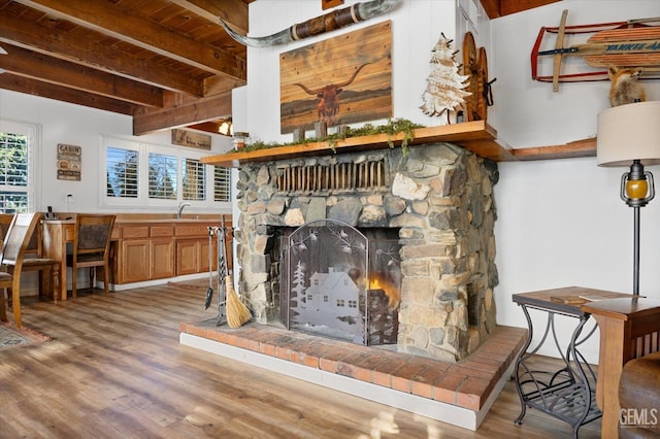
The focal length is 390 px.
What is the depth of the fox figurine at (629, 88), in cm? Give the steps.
Opposite edges: (613, 65), (613, 107)
Physical size ≈ 25.3 cm
Size in pixels = 107 - 65 = 42 px
Distance from the camera = focal length * physical size / size in pixels = 390 * 25.3 / 42 = 234.9 cm
